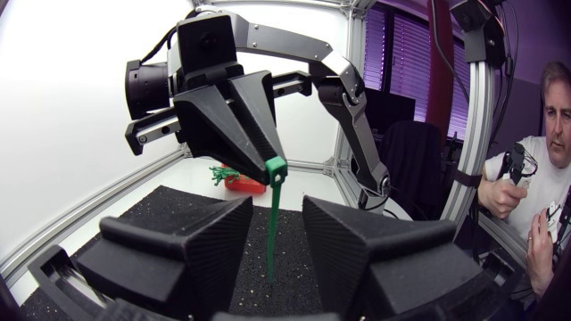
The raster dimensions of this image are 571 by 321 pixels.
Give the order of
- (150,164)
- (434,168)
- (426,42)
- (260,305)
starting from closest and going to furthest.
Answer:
(260,305), (150,164), (434,168), (426,42)

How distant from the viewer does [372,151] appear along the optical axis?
1.401 feet

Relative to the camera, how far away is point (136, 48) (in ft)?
1.592

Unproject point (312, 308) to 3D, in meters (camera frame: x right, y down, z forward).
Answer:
(0.055, 0.251, 0.233)

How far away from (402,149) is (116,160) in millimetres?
1300

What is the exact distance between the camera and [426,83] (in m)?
2.236

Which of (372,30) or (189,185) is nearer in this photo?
(189,185)

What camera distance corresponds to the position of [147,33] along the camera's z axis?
0.512 meters

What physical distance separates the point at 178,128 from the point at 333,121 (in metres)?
0.797

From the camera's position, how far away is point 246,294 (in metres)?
0.254

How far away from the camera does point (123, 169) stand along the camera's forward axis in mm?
518

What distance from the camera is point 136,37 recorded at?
0.469 metres

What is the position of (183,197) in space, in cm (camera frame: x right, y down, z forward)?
(-26.7, 14.8, 52.0)

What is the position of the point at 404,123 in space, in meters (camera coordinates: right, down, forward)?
(0.713, -0.124, 0.970)

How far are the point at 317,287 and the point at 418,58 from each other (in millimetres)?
3104

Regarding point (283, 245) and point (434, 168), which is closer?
point (283, 245)

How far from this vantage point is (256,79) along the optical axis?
0.440 ft

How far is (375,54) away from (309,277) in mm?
2691

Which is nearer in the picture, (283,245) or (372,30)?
(283,245)

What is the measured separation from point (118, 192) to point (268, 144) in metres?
0.600

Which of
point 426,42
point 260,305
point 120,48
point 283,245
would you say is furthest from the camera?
point 426,42

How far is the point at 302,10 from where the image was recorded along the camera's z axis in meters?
0.750

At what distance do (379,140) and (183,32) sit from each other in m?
2.010
